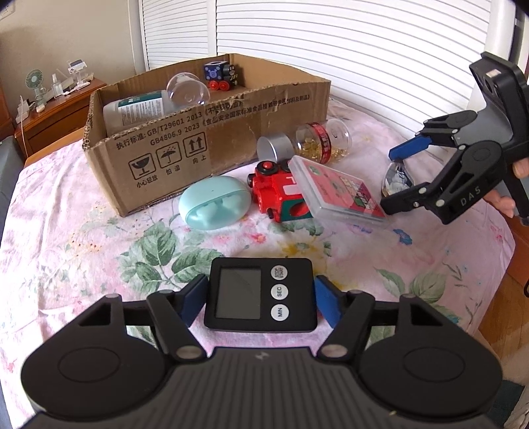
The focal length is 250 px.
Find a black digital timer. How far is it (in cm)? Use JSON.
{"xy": [260, 295], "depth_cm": 14.5}
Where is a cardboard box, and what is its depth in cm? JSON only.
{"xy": [212, 139], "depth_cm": 20.4}
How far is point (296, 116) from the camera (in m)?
0.240
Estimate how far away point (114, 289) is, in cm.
15.6
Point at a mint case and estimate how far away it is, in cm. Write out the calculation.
Location: (215, 206)
Opposite edges: (180, 214), (250, 191)
Size in the image = sqrt((250 - 180)^2 + (214 - 191)^2) = 74 px
Actual size: about 5.9 cm
Depth = focal length * actual size / size in the image = 250 * 5.9 / 74 = 19.9 cm
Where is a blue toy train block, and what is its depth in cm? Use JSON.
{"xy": [220, 76], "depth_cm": 35.5}
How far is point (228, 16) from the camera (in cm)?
55.7
